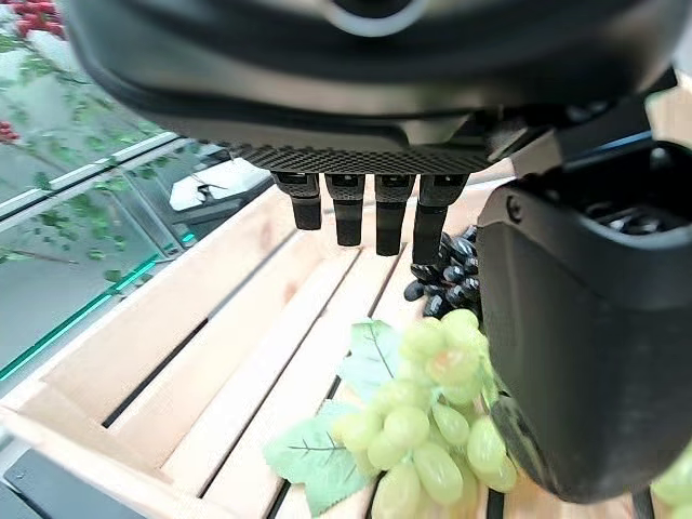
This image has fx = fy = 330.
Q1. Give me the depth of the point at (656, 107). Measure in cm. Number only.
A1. 26.2

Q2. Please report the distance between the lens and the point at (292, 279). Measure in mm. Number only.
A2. 388

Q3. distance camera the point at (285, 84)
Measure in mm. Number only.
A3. 47

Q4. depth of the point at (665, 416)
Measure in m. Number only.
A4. 0.071

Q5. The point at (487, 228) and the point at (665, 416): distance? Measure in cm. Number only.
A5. 5.6

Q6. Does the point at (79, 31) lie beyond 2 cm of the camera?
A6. yes

